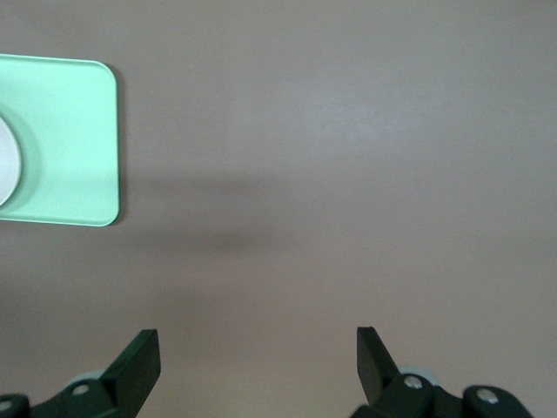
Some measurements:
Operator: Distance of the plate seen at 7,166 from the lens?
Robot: Depth: 55.5 centimeters.
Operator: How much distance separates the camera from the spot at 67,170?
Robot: 55.8 centimeters.
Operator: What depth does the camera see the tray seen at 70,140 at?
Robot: Roughly 54.8 centimeters.
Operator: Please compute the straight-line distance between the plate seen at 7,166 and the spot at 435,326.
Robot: About 78.6 centimeters apart.
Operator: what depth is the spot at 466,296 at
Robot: About 58.8 centimeters.
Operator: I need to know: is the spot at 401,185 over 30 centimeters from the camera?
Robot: Yes
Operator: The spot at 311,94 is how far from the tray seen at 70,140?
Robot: Roughly 39.9 centimeters.
